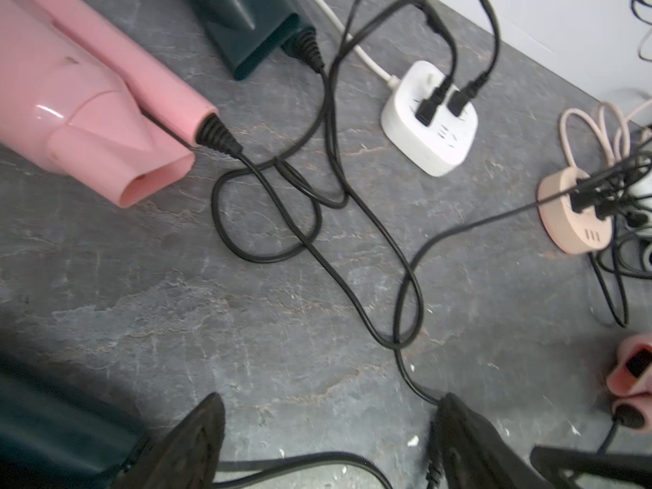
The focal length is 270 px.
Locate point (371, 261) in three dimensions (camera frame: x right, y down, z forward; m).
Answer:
(0.042, 0.015, 0.252)

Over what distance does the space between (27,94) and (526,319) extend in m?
0.44

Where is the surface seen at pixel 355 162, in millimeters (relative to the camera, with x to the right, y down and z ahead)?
(30, -75, 272)

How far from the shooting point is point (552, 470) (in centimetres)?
18.0

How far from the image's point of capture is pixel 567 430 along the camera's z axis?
0.964 ft

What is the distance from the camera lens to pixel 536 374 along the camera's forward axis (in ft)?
0.97

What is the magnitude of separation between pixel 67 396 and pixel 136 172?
0.11 m

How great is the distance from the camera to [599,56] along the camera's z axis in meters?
0.48

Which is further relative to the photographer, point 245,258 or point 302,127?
point 302,127

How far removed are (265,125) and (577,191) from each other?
396mm

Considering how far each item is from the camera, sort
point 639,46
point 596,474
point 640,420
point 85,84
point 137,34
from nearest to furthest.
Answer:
point 85,84, point 596,474, point 137,34, point 640,420, point 639,46

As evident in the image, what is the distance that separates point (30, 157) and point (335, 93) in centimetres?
23.7

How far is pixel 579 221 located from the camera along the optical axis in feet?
1.13

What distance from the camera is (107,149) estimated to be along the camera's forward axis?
0.477 ft

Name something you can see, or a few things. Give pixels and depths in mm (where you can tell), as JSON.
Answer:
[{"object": "round hub", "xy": [570, 219], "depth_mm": 337}, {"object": "black cord", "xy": [352, 299]}, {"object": "white power strip", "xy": [434, 154], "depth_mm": 276}]

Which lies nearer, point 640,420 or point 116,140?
point 116,140

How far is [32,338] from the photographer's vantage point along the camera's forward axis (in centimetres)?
15.8

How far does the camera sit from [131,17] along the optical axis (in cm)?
22.3
